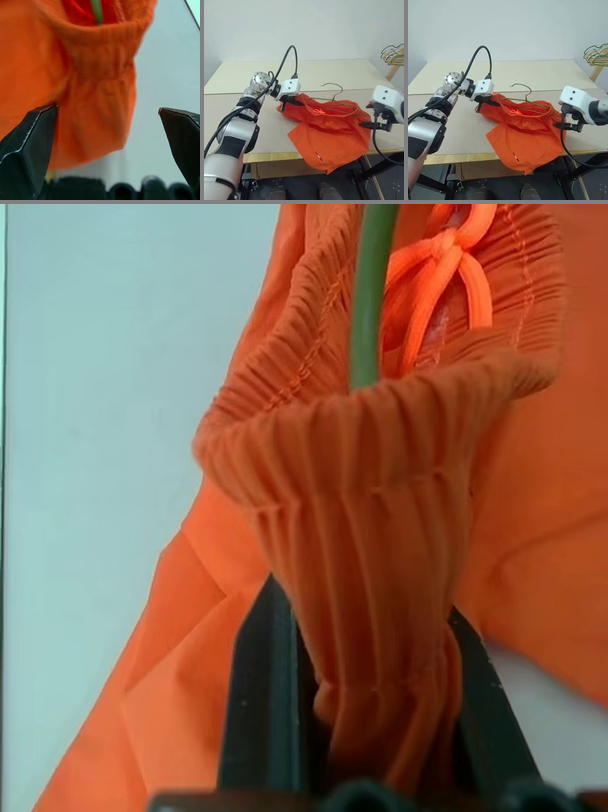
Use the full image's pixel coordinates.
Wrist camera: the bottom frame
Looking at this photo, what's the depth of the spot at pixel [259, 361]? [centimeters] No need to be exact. 8 cm.
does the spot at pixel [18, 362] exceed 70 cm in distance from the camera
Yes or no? No.
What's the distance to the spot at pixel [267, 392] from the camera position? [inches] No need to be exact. 3 in.
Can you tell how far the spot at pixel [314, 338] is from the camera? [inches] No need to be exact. 3 in.
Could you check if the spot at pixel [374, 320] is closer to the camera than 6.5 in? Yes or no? Yes.
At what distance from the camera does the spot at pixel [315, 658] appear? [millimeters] 61 mm.
